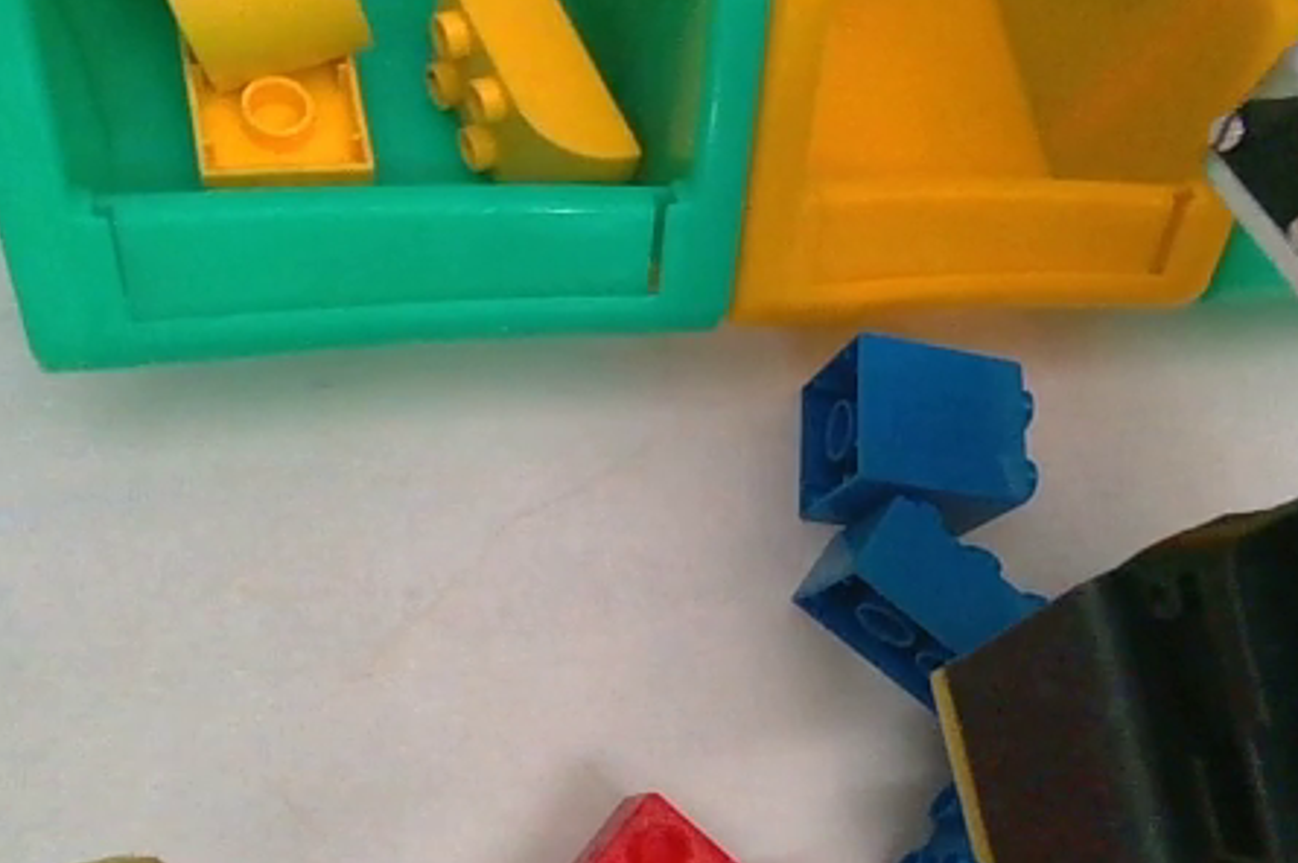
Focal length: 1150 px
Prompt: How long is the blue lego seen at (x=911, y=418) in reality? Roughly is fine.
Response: 47 mm

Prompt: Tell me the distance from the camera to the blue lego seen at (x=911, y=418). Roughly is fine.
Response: 231 mm

